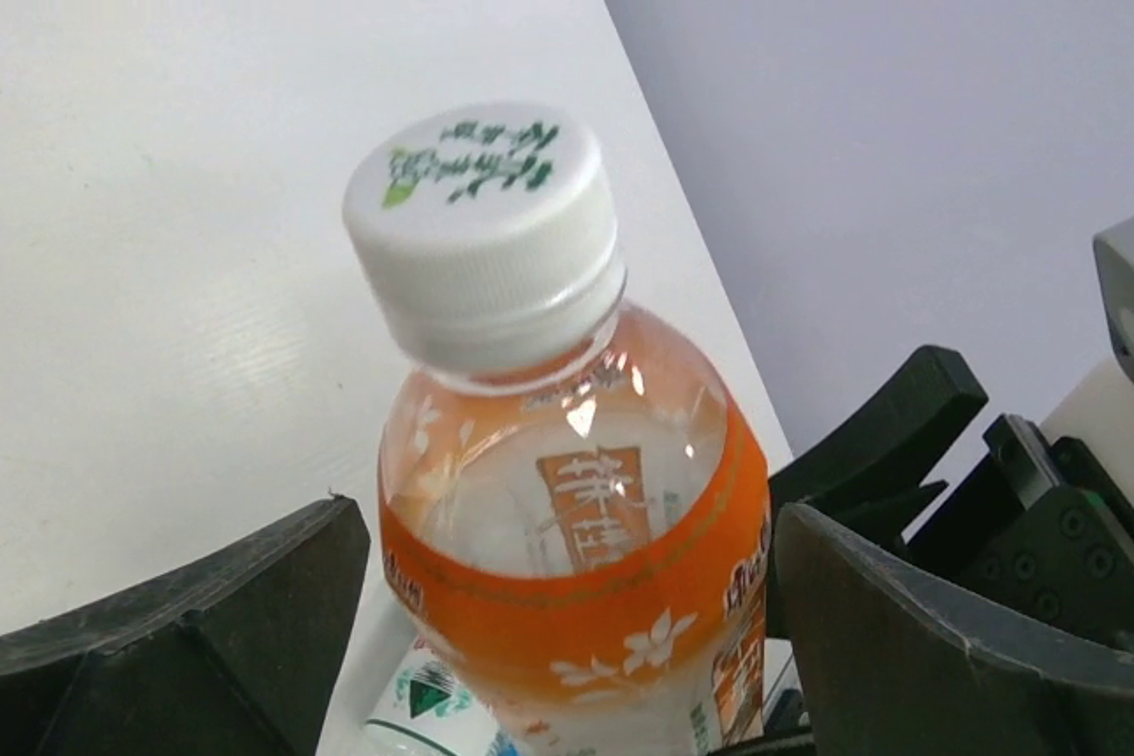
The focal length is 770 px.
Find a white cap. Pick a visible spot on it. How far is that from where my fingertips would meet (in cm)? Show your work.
Where the fingertips would meet: at (567, 516), depth ≈ 14.9 cm
White cap: at (479, 219), depth ≈ 8.3 cm
Ahead = object depth − fingertip depth = 8.3 − 14.9 = -6.6 cm
Right of the fingertips ≈ -0.7 cm
Down from the fingertips ≈ -3.9 cm
Distance = √(ahead² + right² + down²) = √((-6.6)² + (-0.7)² + (-3.9)²) = 7.7 cm
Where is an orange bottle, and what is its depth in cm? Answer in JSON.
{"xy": [573, 467], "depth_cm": 10.4}
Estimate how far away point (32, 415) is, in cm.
29.3
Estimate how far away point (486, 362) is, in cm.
9.4
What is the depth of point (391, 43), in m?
0.46
